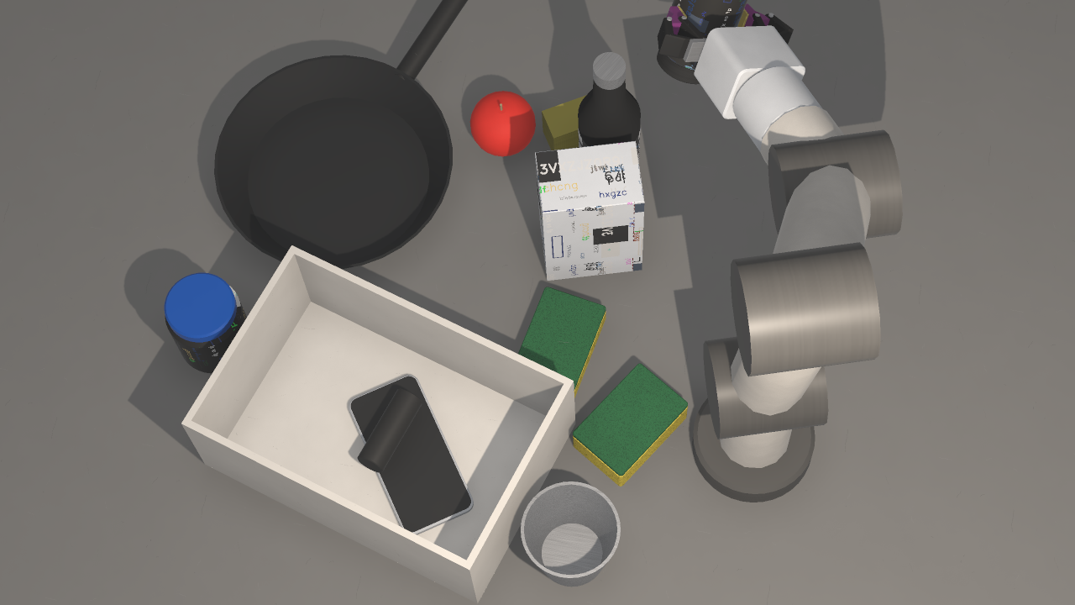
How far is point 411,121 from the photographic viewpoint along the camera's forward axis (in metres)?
2.11

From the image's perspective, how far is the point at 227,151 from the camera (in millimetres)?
2071

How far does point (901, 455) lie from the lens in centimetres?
196.3

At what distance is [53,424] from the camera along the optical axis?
2.00 m

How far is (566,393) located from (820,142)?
346 mm

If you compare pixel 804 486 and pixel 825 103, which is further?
pixel 825 103

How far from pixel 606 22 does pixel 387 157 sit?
276 millimetres

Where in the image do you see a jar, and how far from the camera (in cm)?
(203, 318), 193.7 cm

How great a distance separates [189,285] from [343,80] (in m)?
0.30

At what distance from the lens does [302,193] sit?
6.841ft

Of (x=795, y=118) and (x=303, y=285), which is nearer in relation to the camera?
(x=795, y=118)

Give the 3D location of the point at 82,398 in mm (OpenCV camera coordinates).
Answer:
(-447, 94, 2012)

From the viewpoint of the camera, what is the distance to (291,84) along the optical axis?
2106mm

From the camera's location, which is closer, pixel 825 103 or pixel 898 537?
pixel 898 537

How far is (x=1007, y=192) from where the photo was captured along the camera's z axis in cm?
206.5

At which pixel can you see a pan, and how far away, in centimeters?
(338, 155), 210.1 centimeters

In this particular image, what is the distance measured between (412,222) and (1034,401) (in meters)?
0.64

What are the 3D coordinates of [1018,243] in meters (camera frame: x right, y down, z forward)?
(0.480, -0.059, 2.043)

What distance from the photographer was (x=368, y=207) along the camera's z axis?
2.08 metres
